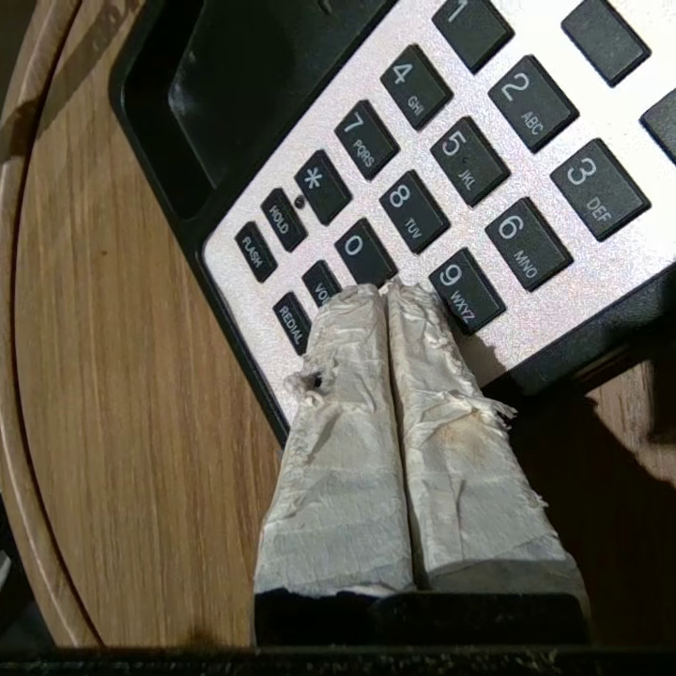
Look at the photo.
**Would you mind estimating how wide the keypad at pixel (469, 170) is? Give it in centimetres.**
1.0 centimetres.

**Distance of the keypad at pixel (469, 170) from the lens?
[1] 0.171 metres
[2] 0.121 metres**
2

